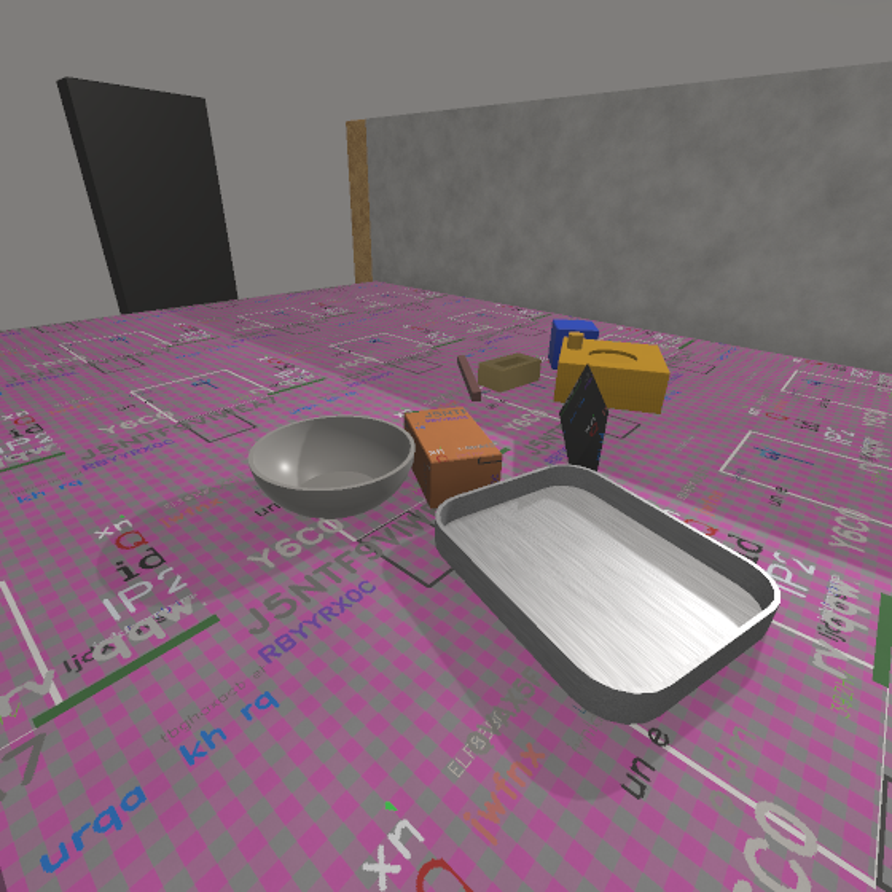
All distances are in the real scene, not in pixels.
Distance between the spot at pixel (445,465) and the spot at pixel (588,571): 11.1 centimetres
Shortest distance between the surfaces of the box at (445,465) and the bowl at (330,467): 0.5 centimetres
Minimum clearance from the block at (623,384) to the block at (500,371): 2.1 centimetres
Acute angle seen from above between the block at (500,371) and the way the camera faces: 48 degrees
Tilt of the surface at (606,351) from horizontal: 5 degrees
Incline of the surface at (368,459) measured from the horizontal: 45 degrees
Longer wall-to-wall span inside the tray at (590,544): 15.7 centimetres
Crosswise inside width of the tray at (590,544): 12.8 centimetres
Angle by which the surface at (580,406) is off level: 69 degrees
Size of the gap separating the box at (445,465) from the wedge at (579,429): 7.1 centimetres
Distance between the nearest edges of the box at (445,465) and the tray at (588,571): 0.5 centimetres
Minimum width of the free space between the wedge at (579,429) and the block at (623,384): 2.7 centimetres
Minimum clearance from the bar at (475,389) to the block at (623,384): 7.9 centimetres
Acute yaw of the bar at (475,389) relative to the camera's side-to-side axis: 85 degrees
